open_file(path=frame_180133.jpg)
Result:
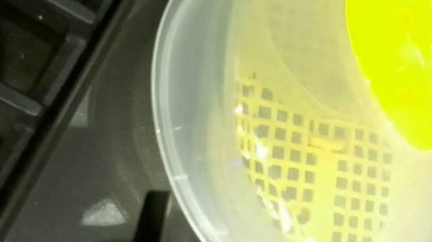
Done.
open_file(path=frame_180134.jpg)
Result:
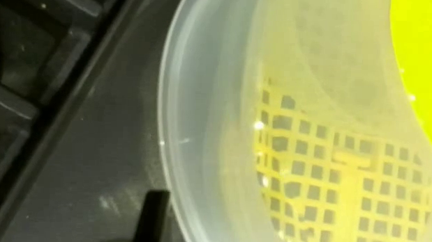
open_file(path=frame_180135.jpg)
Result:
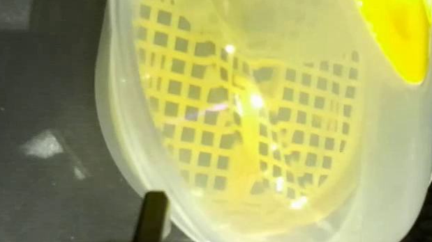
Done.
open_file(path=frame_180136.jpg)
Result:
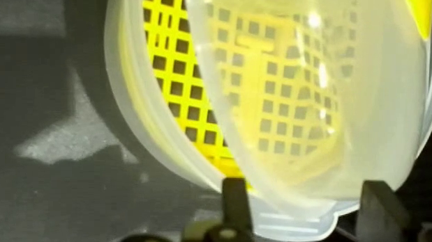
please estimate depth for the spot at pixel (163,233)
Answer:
0.274 metres
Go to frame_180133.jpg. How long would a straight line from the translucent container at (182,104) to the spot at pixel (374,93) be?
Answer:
0.077 metres
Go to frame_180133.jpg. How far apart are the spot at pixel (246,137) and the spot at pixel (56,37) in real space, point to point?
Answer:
0.162 metres
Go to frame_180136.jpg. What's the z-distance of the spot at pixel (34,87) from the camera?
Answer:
0.249 metres
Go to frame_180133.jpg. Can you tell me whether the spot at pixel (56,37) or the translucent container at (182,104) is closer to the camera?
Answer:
The translucent container at (182,104)
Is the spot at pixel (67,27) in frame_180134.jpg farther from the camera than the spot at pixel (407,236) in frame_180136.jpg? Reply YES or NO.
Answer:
YES
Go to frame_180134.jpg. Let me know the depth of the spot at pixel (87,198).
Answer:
0.243 metres
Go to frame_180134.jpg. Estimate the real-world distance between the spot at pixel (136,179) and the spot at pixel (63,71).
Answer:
0.066 metres
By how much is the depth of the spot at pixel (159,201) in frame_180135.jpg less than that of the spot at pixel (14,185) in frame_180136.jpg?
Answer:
0.096 metres
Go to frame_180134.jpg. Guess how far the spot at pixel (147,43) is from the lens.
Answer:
0.267 metres
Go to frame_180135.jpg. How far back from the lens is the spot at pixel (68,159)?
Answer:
0.249 metres
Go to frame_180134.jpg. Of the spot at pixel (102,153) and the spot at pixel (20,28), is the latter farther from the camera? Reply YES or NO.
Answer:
YES
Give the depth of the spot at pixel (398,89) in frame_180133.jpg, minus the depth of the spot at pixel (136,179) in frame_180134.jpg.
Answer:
-0.040 metres
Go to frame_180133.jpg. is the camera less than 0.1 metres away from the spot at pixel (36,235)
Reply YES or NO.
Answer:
NO
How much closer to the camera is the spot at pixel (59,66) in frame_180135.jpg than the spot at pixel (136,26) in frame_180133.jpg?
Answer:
0.050 metres
